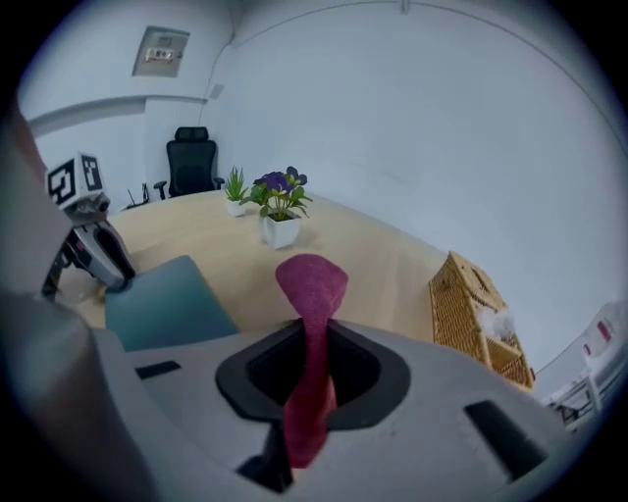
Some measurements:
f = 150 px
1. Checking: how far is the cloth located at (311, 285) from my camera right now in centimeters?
11.0 cm
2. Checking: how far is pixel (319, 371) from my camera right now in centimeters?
8.4 cm
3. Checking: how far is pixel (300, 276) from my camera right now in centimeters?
11.3 cm
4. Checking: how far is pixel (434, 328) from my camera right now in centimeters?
20.2 cm
